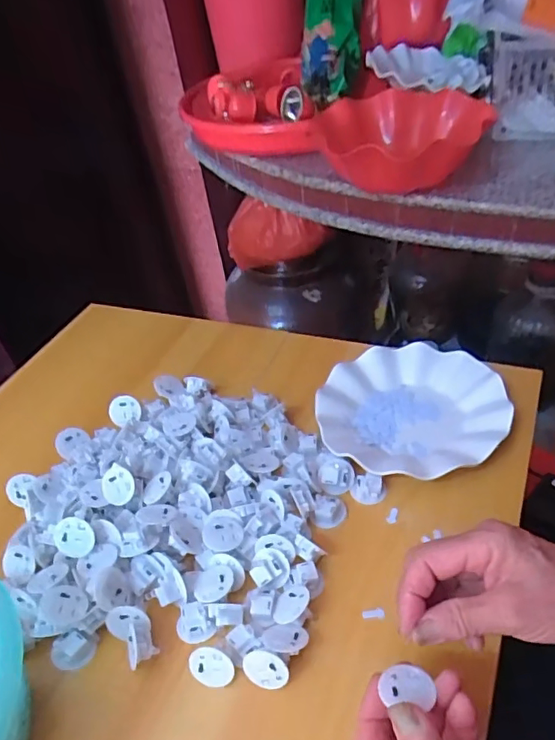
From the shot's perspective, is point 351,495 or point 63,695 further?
point 351,495

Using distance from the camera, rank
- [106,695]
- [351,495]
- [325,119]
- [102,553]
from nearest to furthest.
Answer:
[106,695] < [102,553] < [351,495] < [325,119]

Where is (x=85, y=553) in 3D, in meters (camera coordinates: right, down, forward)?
(-0.154, 0.150, 0.416)

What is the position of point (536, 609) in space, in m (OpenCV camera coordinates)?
(0.137, 0.126, 0.254)

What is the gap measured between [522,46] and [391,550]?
66.5 cm

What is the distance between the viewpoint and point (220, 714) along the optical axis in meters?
0.332

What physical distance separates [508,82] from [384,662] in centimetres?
75.0

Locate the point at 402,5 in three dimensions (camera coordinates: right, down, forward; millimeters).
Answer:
(201, -549, 973)

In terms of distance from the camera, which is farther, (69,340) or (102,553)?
(69,340)

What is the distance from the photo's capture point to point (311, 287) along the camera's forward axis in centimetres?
112.6

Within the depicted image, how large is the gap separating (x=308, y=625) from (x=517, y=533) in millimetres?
174

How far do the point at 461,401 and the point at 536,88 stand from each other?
48.7cm

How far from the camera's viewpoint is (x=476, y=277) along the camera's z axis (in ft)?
3.977

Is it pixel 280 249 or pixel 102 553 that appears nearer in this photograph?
pixel 102 553

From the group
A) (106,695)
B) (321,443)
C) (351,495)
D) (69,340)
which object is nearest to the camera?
(106,695)

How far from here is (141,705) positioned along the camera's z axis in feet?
1.138

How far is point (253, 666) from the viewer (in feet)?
1.098

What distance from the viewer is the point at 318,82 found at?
3.090 feet

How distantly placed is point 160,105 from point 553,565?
105.6cm

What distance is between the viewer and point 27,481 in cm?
50.2

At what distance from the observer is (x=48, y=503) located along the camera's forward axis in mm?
484

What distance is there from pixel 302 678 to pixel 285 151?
0.756m

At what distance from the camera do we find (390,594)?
0.388 meters
